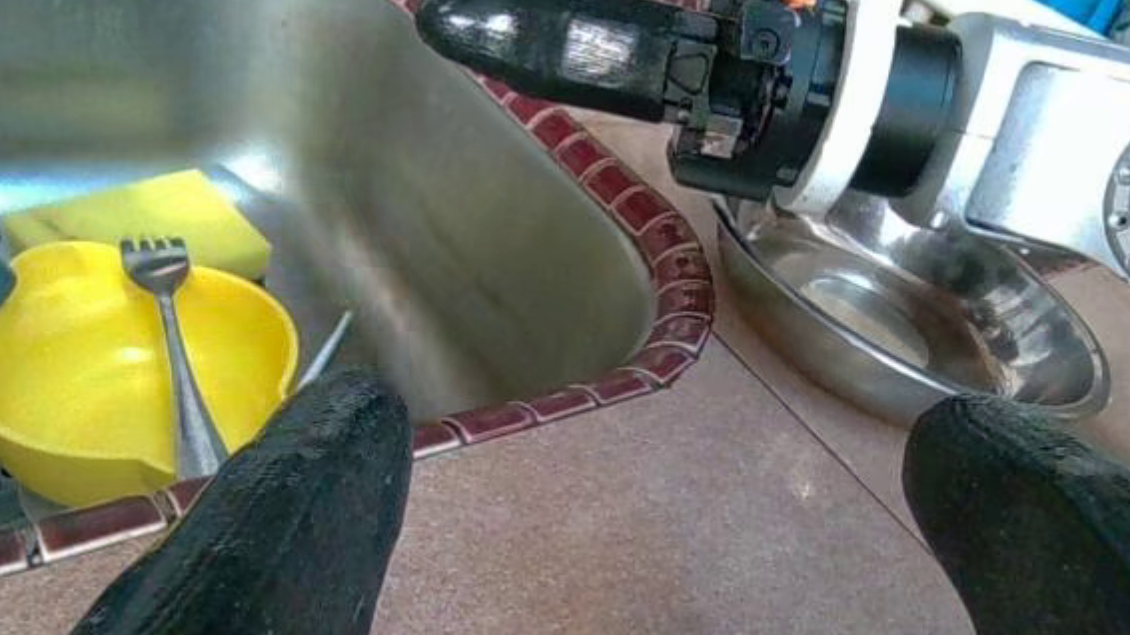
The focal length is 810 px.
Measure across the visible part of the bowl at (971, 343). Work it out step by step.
Actual size ~ 12.4 cm
Endpoints: (721, 246), (1108, 397)
Size in the image = sqrt((1108 - 721)**2 + (397 - 246)**2) = 415 px
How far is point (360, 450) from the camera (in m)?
0.084
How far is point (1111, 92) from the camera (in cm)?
20.1
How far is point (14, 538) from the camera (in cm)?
13.0
